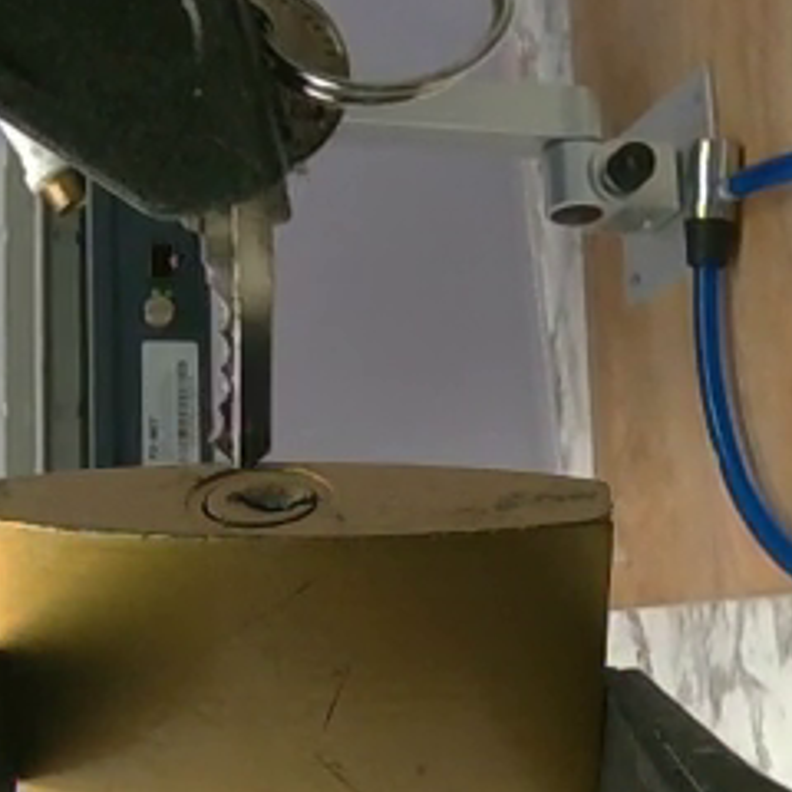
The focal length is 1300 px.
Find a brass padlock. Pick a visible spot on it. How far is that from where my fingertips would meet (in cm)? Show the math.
Where the fingertips would meet: pixel (316, 700), depth ≈ 14.9 cm
Brass padlock: pixel (315, 684), depth ≈ 13.3 cm
Forward = object depth − fingertip depth = 13.3 − 14.9 = -1.6 cm
Right of the fingertips ≈ 0.1 cm
Down from the fingertips ≈ -0.4 cm
Total distance = √(forward² + right² + down²) = √((-1.6)² + 0.1² + (-0.4)²) = 1.7 cm
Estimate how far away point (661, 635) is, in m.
0.728
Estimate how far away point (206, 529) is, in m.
0.127
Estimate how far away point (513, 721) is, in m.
0.134
